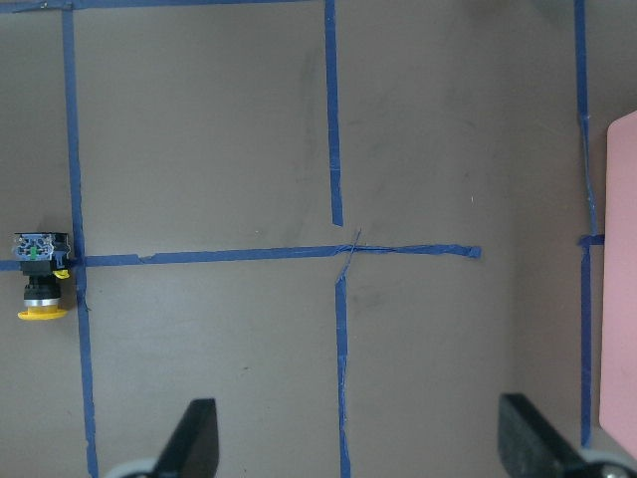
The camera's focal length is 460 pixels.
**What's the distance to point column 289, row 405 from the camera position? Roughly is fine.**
Around 44cm.

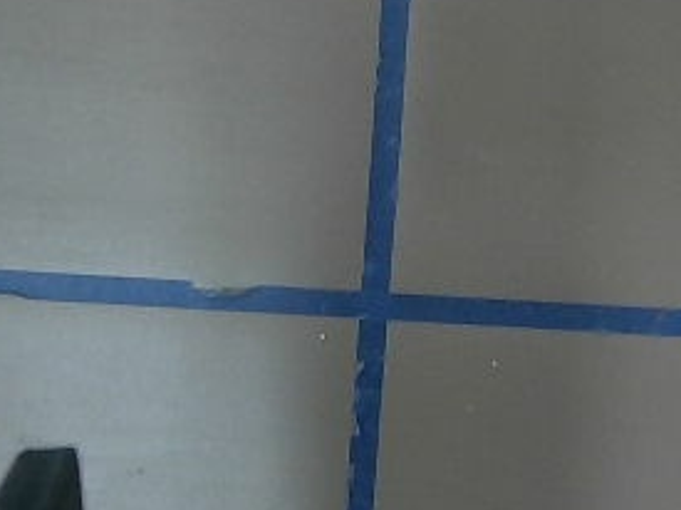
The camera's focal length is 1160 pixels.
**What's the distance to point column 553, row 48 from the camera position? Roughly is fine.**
Around 39cm.

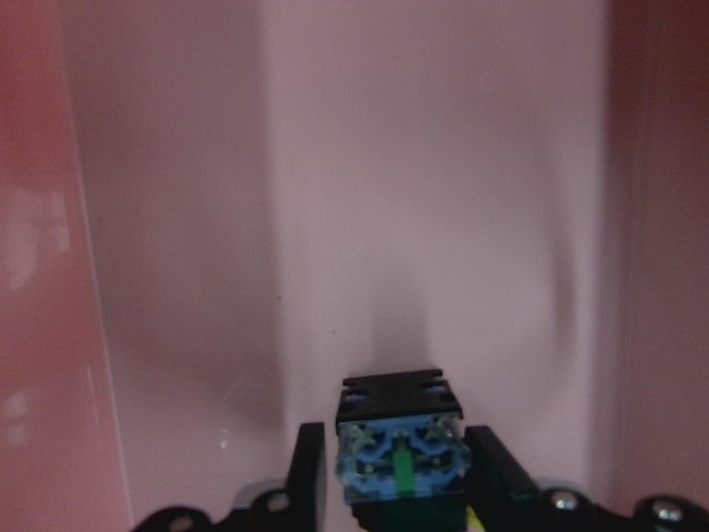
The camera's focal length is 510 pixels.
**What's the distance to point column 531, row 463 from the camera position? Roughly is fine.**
Around 17cm.

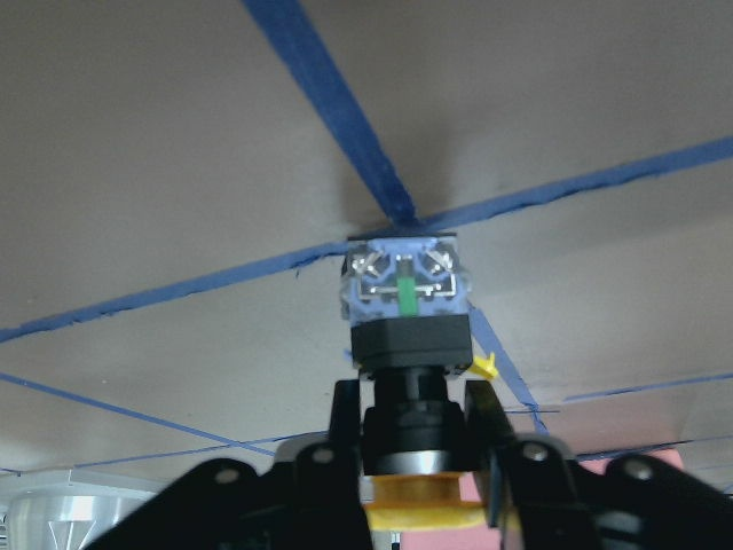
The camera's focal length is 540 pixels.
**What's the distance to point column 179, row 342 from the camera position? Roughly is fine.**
Around 24cm.

